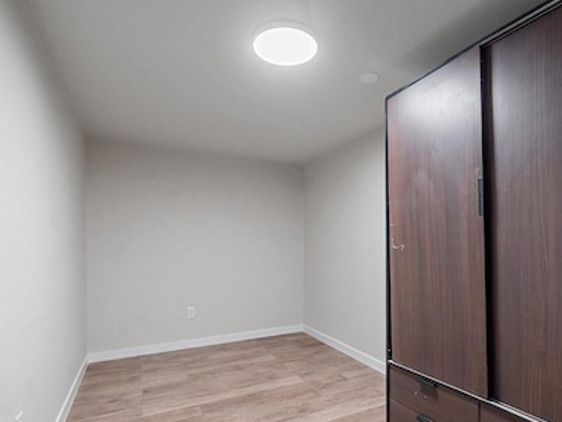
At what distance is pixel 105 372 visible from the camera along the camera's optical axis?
3.20m

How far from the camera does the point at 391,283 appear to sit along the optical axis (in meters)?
1.90

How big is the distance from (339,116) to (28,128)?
2.07 metres

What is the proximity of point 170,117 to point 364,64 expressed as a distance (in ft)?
5.69

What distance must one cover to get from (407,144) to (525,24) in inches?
27.9

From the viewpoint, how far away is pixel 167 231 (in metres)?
3.93

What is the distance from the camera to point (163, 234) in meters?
3.92

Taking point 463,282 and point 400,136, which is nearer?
point 463,282

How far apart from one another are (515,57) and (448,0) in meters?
0.41

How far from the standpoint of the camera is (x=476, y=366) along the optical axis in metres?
1.33

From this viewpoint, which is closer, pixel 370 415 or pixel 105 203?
pixel 370 415

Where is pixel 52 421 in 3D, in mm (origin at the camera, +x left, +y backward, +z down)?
(1334, -1979, 1268)

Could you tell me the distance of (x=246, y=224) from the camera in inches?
168

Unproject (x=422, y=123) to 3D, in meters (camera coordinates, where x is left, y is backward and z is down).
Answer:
(-0.78, -1.75, -0.46)

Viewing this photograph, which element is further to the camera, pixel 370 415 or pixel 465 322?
pixel 370 415

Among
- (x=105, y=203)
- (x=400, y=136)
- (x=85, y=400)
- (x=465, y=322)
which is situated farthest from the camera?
(x=105, y=203)

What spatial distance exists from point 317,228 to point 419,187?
2.48 m

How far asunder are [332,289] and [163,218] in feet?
6.92

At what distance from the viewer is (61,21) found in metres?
1.87

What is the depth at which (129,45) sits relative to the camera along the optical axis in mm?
2021

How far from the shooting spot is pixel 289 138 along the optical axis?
3.49m

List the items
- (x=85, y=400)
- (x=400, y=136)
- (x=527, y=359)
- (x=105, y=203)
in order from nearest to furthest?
(x=527, y=359) < (x=400, y=136) < (x=85, y=400) < (x=105, y=203)

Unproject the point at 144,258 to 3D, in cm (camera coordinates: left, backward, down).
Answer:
(147, -381, 57)
